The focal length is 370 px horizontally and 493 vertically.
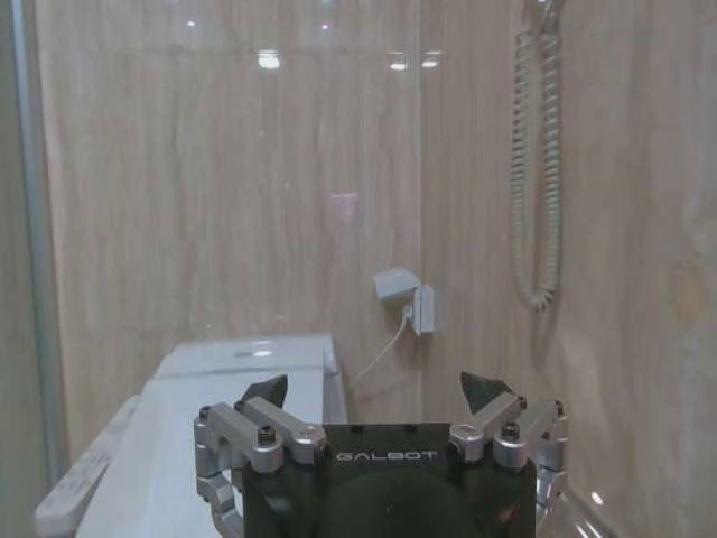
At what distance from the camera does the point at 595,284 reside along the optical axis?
15.15 inches

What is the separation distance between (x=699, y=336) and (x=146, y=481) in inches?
28.77

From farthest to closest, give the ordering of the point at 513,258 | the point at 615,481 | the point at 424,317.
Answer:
the point at 424,317 → the point at 513,258 → the point at 615,481

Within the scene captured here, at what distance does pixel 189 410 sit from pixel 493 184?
641mm

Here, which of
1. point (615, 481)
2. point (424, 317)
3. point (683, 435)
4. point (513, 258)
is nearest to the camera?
point (683, 435)

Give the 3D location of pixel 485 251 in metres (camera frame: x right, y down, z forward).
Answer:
(0.228, -0.037, 0.661)

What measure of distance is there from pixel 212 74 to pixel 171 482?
0.814m

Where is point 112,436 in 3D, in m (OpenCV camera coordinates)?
(-0.515, 0.245, 0.751)

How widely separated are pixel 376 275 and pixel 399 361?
0.204 m

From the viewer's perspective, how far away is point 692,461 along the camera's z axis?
0.928ft

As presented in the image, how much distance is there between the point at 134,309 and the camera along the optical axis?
1.011 m

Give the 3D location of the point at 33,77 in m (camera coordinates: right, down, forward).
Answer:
(-0.879, -0.406, 0.971)

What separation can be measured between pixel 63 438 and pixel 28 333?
0.233 metres

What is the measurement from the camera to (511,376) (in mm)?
571

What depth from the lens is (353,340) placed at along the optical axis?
109.2 centimetres

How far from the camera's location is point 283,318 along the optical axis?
1.073 m

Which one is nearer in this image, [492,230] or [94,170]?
[492,230]

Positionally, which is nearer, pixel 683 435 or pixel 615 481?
pixel 683 435

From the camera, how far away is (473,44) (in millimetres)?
709

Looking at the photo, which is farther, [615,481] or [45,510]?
[45,510]

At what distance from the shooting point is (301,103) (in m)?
1.059

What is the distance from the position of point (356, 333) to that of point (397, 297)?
0.145 metres

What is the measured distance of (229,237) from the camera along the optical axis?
1.046 metres
